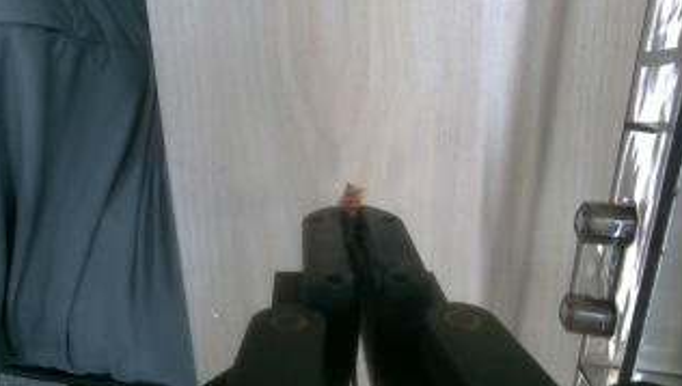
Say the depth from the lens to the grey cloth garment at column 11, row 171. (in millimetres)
202
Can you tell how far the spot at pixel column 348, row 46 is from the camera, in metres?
0.157
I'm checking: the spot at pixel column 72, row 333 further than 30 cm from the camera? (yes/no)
no
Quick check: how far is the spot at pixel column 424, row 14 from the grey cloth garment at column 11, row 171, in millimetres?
188
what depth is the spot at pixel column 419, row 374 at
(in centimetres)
7.3
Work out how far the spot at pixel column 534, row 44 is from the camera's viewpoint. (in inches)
6.1
